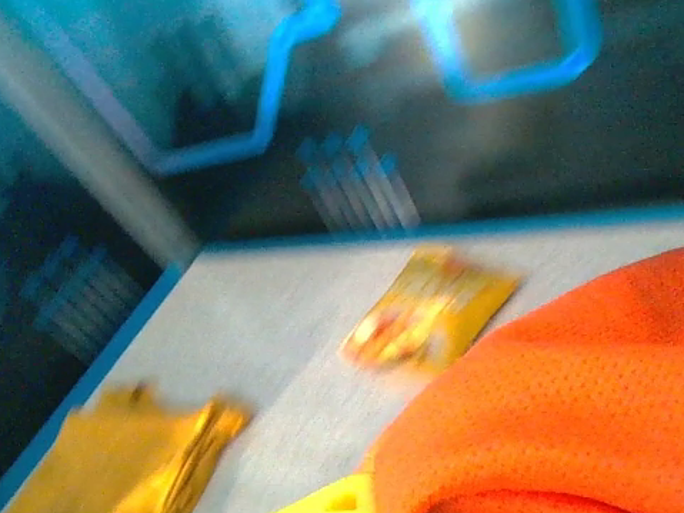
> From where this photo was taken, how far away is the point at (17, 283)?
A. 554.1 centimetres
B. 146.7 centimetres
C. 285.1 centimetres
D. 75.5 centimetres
D. 75.5 centimetres
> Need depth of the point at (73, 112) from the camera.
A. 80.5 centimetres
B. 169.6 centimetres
A. 80.5 centimetres
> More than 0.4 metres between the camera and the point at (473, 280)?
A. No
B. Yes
B. Yes
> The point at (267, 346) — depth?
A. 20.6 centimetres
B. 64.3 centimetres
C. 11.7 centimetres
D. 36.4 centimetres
B. 64.3 centimetres
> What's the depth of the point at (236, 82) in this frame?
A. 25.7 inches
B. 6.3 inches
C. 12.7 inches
A. 25.7 inches
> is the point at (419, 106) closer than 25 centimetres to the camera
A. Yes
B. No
B. No
